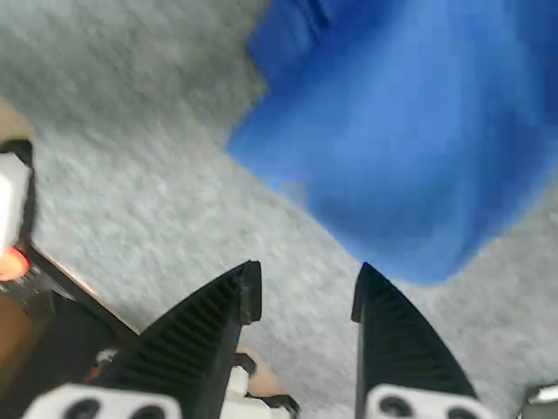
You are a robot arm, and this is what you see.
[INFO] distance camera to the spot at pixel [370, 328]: 3.8 in
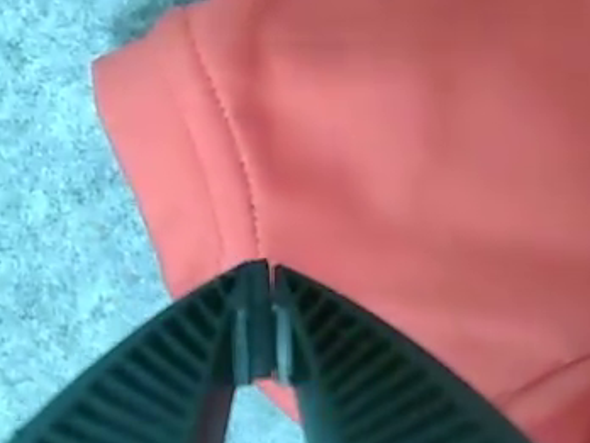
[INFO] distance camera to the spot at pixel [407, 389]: 3.9 in
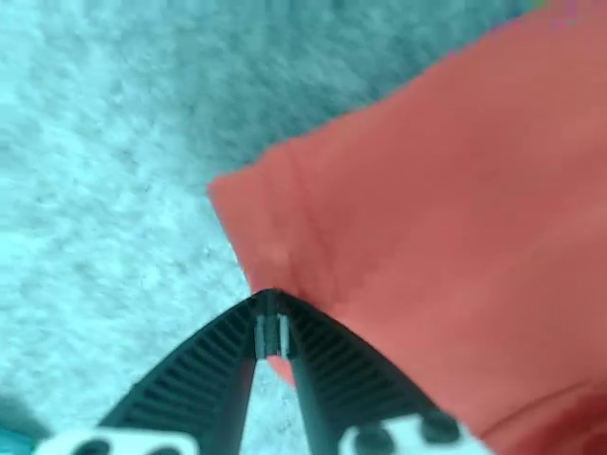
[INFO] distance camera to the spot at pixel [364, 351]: 3.9 in
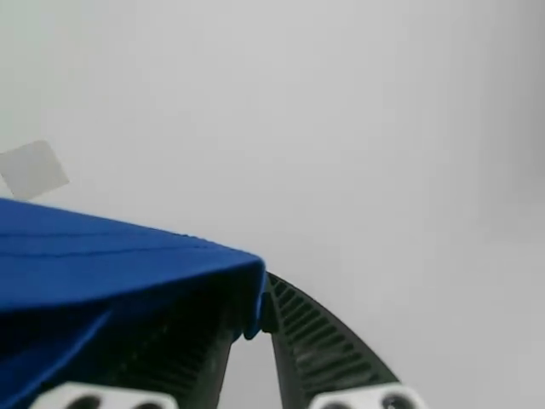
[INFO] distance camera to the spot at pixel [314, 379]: 3.3 in
